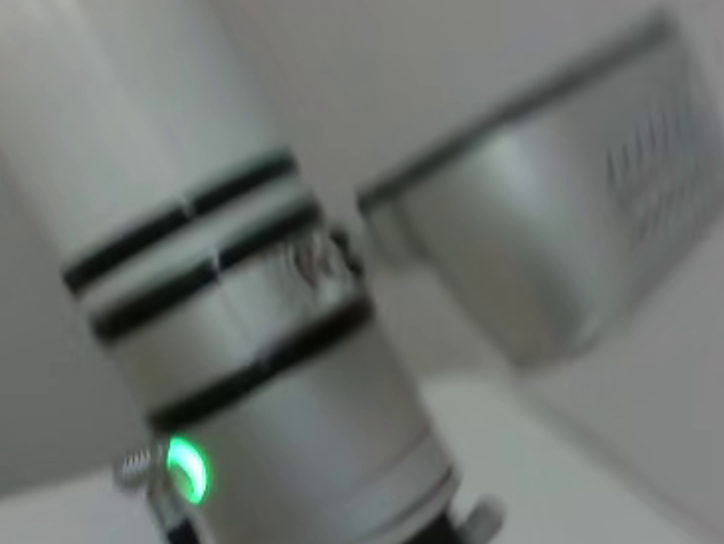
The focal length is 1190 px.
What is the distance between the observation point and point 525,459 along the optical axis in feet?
2.35

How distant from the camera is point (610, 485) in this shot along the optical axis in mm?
679

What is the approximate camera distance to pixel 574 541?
0.64m

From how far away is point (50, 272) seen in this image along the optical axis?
97.9cm

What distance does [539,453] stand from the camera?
718 mm

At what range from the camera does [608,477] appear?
68.7cm
